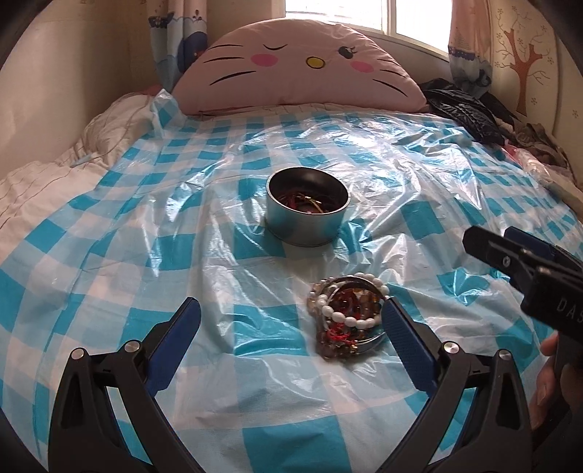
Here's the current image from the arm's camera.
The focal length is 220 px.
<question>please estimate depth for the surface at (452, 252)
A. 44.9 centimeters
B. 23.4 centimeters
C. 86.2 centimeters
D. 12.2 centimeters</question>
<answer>B</answer>
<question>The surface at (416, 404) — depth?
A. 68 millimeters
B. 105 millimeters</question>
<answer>B</answer>
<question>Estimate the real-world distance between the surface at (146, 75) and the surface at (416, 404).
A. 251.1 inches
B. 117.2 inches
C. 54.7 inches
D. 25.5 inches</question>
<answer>C</answer>
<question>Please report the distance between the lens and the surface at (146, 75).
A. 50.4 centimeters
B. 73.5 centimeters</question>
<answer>B</answer>
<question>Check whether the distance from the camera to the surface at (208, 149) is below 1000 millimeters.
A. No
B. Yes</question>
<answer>B</answer>
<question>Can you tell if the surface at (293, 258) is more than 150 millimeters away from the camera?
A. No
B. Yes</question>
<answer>B</answer>
